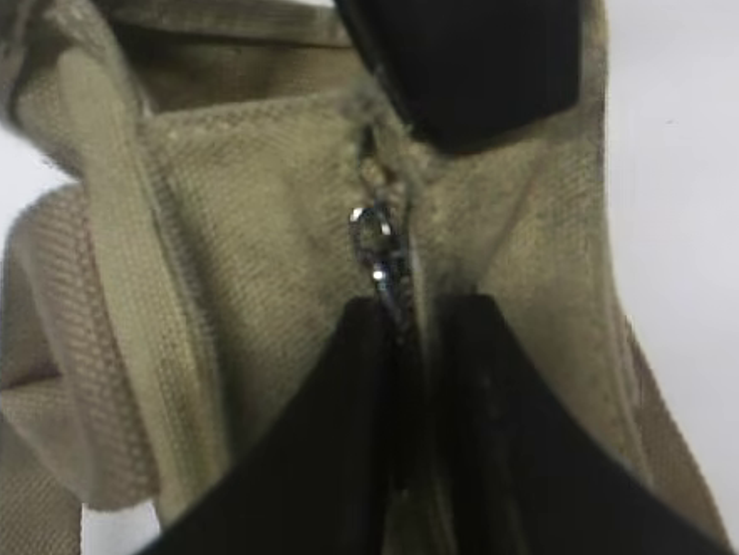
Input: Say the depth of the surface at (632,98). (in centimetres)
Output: 32.3cm
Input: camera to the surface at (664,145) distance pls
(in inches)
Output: 12.6in
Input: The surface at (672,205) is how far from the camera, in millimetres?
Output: 317mm
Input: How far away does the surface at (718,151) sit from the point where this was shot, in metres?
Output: 0.322m
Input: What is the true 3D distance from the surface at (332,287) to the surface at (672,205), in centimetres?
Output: 23.6cm
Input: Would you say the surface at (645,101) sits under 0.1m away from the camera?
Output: nope
